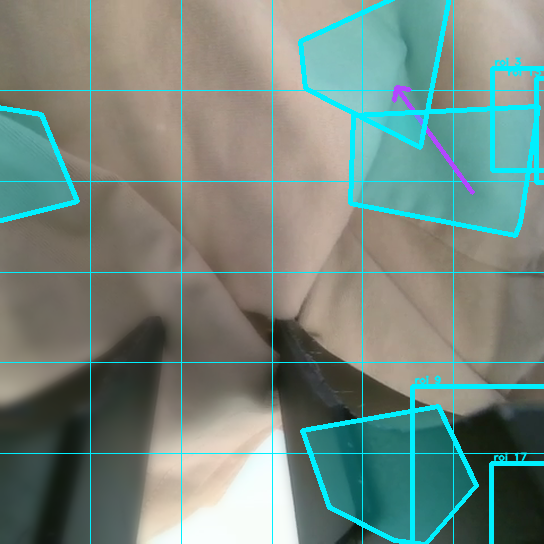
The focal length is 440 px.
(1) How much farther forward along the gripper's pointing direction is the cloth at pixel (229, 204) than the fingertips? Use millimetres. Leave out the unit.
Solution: 25
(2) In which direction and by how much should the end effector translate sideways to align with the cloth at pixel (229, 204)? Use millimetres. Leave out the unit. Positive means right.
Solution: 5
